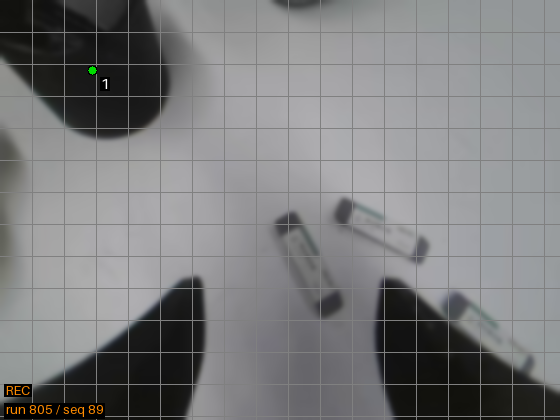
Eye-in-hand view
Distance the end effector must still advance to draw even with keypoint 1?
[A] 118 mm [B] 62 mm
A
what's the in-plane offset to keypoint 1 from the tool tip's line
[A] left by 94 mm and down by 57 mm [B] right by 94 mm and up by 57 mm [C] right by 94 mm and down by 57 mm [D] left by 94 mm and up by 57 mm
D
